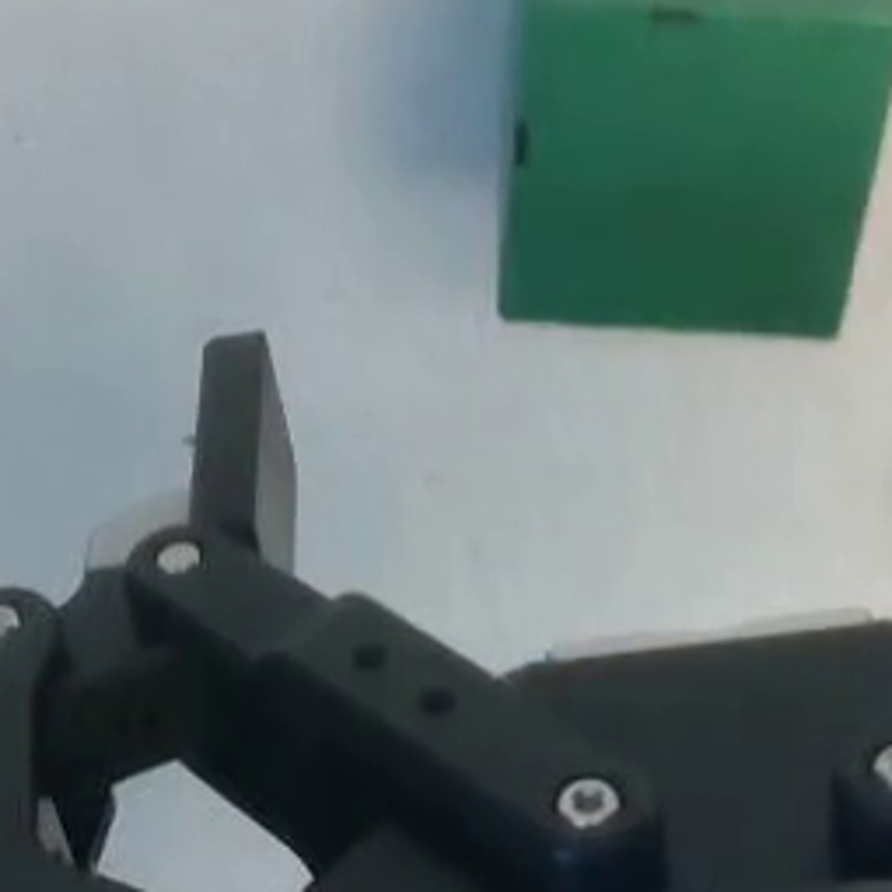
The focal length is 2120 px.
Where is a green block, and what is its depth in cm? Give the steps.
Position in the image: (694, 89)
Endpoints: (512, 78), (889, 101)
Size in pixels = sqrt((889 - 512)**2 + (101 - 78)**2) = 378 px
Real size ~ 4.8 cm
Depth = focal length * real size / size in pixels = 2120 * 4.8 / 378 = 26.9 cm
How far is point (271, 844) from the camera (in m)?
0.452
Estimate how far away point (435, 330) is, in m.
0.363
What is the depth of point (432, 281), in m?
0.356
